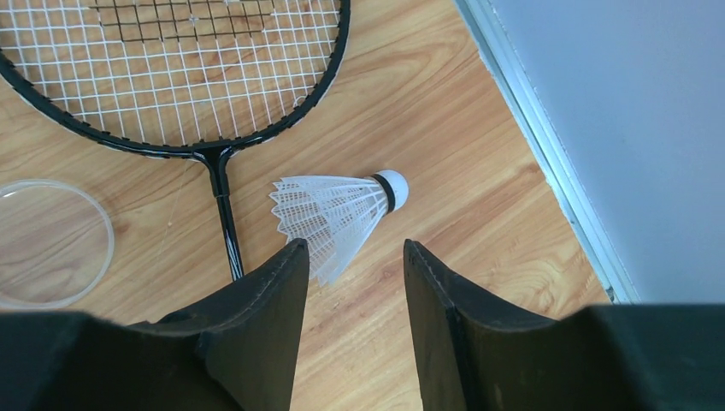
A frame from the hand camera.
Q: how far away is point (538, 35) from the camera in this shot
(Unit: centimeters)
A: 29.0
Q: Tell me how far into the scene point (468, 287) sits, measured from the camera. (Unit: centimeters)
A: 9.3
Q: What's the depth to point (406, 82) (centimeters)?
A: 25.1
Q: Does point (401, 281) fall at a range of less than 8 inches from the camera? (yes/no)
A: No
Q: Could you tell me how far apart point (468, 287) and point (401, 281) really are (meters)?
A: 0.155
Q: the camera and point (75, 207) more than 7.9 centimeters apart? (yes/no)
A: Yes
